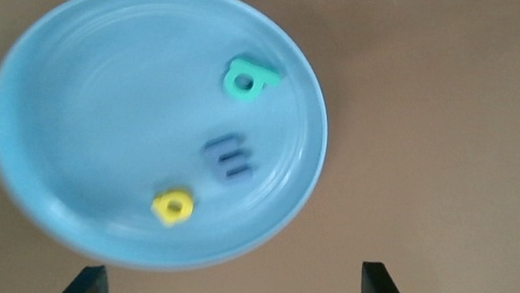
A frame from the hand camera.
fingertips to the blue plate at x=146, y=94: 13.7 centimetres
